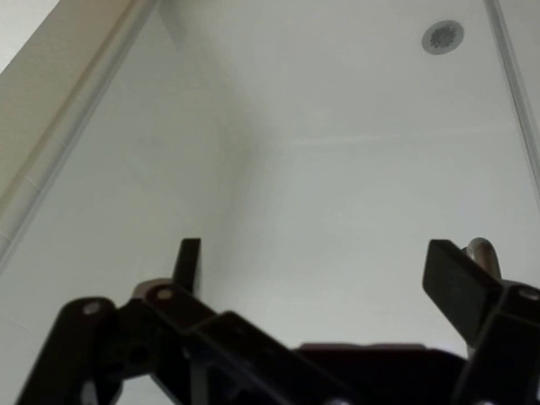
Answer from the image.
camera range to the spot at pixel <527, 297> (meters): 0.120
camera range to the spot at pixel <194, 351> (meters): 0.093
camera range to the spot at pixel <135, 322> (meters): 0.110
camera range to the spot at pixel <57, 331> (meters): 0.092
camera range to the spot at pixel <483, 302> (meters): 0.130
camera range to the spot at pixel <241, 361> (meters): 0.083
